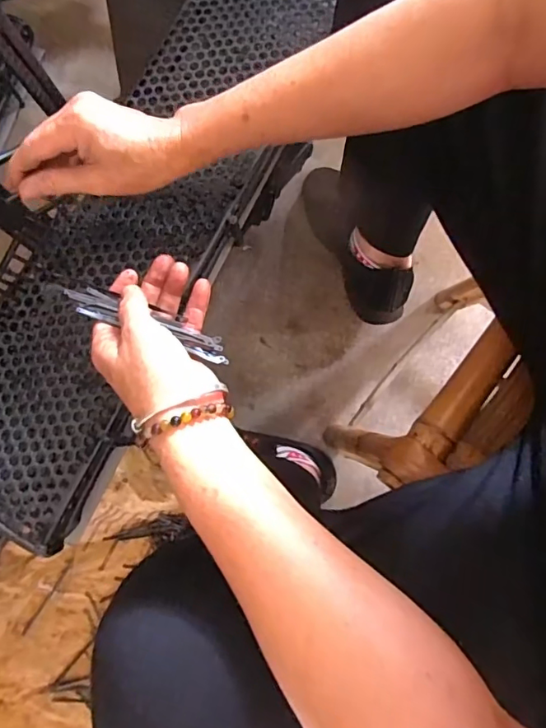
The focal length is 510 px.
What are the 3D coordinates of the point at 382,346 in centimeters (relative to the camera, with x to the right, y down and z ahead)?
(15.9, -3.0, 77.5)

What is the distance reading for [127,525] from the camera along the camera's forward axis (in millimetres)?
731

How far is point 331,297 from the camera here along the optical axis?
77.6cm

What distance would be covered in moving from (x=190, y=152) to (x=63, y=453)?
0.814 feet

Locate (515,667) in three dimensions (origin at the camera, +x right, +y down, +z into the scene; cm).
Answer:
(14.7, 18.3, 36.1)

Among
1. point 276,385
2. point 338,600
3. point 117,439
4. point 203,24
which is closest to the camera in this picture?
point 338,600

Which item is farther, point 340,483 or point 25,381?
point 340,483

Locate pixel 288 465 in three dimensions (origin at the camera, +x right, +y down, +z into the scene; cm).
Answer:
(1.6, 11.8, 63.9)

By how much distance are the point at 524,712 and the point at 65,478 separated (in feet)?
1.08

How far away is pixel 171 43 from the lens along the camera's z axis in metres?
0.43

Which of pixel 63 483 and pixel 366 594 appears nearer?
pixel 366 594

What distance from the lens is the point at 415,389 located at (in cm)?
78.8

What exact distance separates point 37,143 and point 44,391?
0.633 ft

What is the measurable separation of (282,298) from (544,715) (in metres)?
0.54

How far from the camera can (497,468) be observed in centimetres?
40.7

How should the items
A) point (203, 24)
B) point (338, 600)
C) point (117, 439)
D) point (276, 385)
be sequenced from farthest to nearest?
point (276, 385)
point (203, 24)
point (117, 439)
point (338, 600)

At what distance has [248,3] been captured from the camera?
0.44 metres

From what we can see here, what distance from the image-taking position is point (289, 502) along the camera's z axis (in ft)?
0.98

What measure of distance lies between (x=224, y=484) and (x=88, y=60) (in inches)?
30.63

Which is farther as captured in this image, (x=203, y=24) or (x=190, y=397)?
(x=203, y=24)

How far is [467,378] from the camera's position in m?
0.52

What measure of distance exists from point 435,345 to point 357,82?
0.54 meters

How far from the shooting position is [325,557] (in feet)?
0.92
